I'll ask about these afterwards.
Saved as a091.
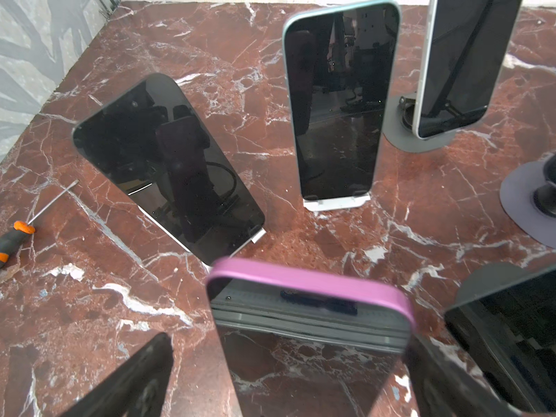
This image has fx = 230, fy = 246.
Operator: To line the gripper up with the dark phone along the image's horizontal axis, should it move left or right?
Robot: left
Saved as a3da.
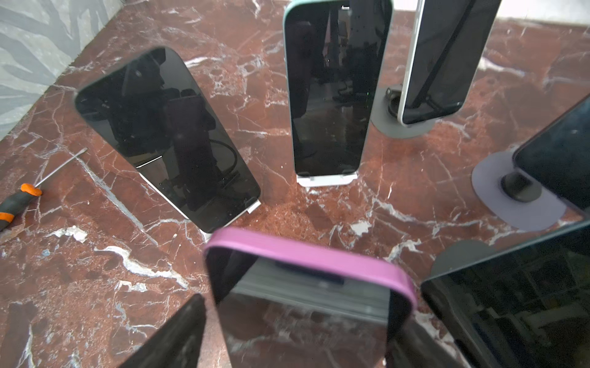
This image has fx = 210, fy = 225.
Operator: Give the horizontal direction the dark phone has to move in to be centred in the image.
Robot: right
